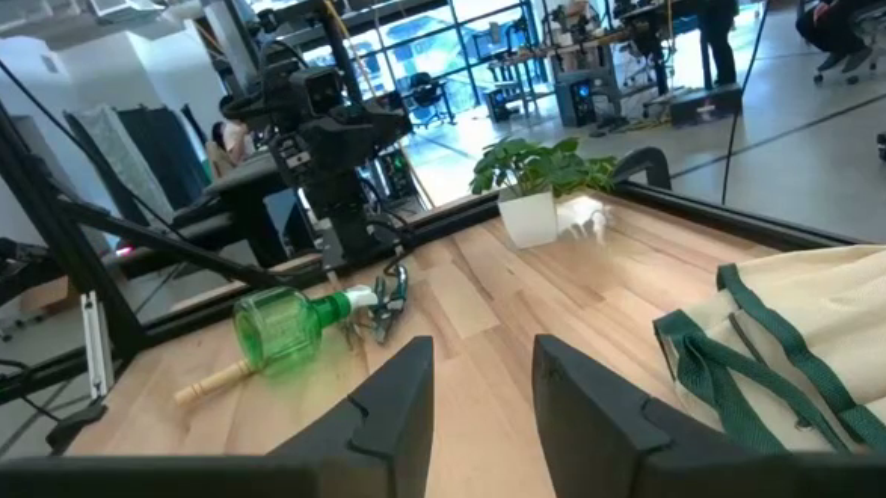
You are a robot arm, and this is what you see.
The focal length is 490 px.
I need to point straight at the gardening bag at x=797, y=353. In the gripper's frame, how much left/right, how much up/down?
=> right 163 mm and down 65 mm
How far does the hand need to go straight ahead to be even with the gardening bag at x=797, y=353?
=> 112 mm
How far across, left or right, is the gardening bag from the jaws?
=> right 163 mm
